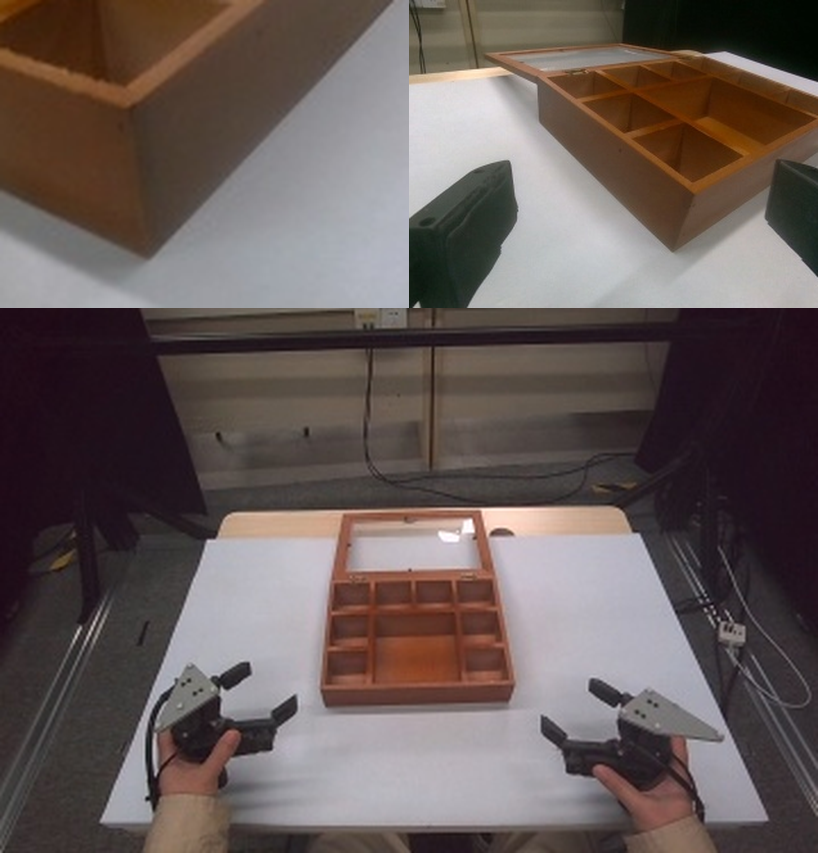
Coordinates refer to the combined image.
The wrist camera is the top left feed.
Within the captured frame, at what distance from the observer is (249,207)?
8.02 inches

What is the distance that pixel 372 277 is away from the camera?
0.591 feet

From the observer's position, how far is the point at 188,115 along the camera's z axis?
18.2 centimetres

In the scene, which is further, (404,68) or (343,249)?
(404,68)

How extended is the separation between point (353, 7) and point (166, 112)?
0.124 m

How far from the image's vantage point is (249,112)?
0.213 m

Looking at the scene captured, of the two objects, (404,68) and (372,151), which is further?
(404,68)

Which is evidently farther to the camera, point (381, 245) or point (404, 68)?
point (404, 68)

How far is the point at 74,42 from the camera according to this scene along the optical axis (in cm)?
23.0

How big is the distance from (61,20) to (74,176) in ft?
0.200

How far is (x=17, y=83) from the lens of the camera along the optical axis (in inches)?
7.07

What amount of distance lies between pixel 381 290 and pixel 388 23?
0.482 feet

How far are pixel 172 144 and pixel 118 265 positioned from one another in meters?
0.037

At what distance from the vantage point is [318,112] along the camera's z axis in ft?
0.790

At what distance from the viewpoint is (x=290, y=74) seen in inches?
9.12

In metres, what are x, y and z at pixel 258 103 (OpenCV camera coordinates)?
(0.017, -0.016, 0.217)

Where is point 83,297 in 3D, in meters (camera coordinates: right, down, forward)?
(-0.032, 0.037, 0.180)

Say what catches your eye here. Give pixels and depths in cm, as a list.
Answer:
- box (48, 4): 21.5 cm
